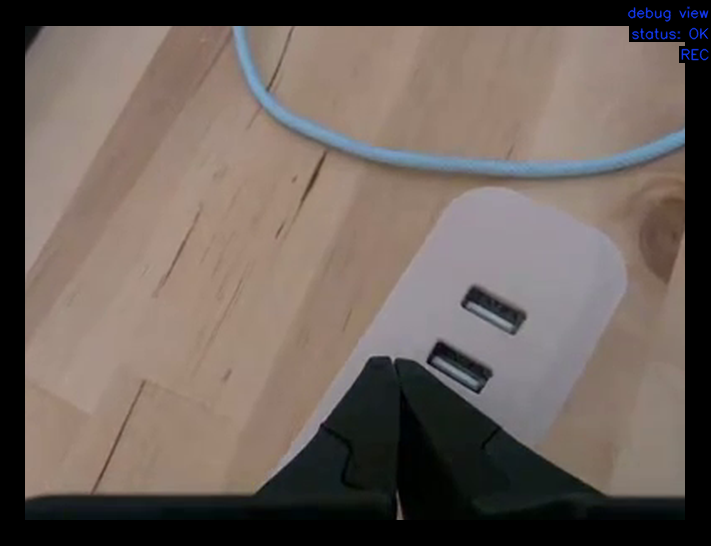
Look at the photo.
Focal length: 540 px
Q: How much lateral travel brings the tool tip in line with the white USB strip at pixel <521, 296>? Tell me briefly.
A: Estimate: 3.3 cm to the right.
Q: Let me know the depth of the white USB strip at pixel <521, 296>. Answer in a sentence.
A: I'd say 13.8 cm.
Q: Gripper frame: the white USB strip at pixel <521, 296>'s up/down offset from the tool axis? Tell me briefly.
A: 0.7 cm up in the tool frame.
